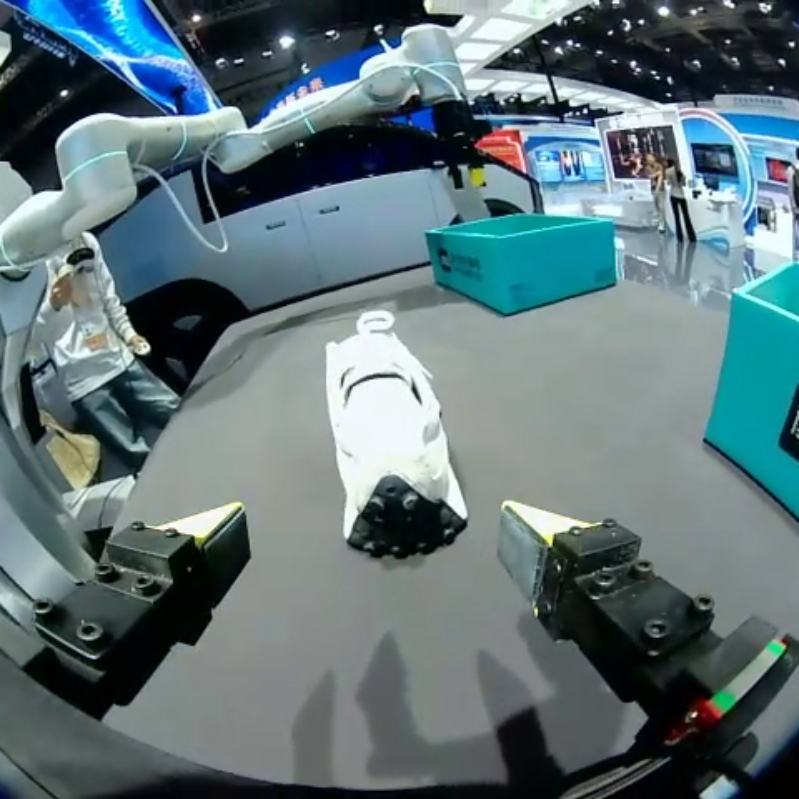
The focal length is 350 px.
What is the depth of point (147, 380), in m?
1.337
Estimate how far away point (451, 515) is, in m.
0.227
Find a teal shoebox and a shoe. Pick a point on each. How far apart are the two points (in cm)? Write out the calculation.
Teal shoebox: at (520, 262), depth ~ 53.8 cm
Shoe: at (405, 506), depth ~ 19.6 cm
Gap in the image plane ~ 35.9 cm
Depth gap = 53.8 - 19.6 = 34.2 cm
Distance = sqrt(gap in the image plane**2 + depth gap**2) = sqrt(35.9**2 + 34.2**2) = 49.6 cm
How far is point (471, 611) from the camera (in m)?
0.177
